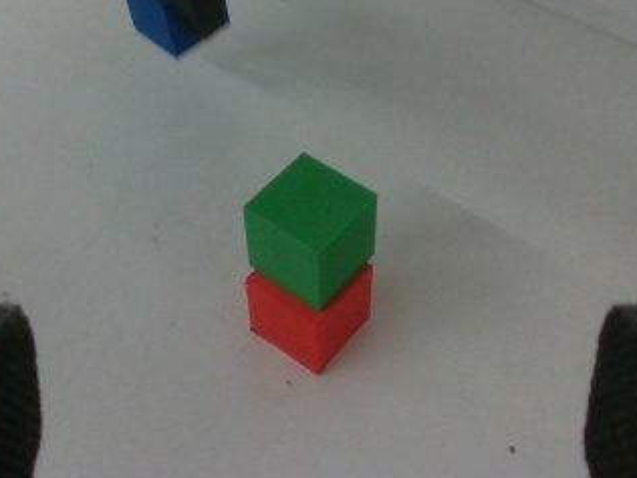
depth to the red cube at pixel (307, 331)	488mm
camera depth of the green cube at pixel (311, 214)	454mm
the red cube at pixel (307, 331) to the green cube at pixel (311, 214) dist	74mm
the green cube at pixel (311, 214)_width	68mm
